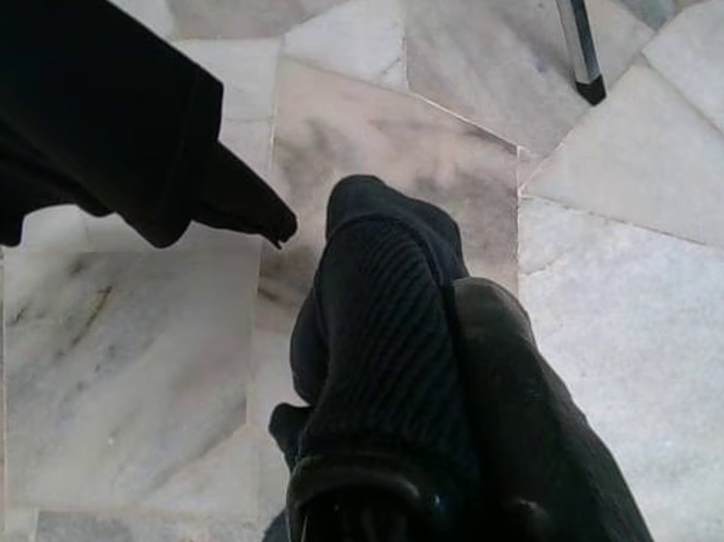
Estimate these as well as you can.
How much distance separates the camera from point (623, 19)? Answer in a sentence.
Its depth is about 770 millimeters.

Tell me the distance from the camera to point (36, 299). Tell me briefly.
Depth: 745 millimeters.

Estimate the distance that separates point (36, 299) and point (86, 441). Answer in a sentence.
The distance is about 202 millimeters.

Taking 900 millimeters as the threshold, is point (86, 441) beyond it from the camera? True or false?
False.

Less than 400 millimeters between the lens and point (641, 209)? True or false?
False.

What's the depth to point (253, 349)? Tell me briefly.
Approximately 704 millimeters.

